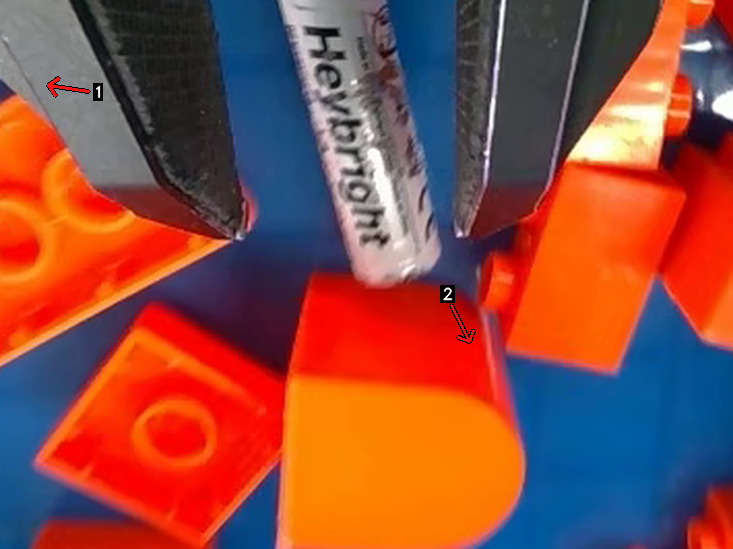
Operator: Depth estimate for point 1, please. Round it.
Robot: Around 0.07 m.
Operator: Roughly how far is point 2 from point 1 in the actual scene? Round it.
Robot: My estimate is 0.08 m.
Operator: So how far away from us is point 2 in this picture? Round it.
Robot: The depth is 0.14 m.
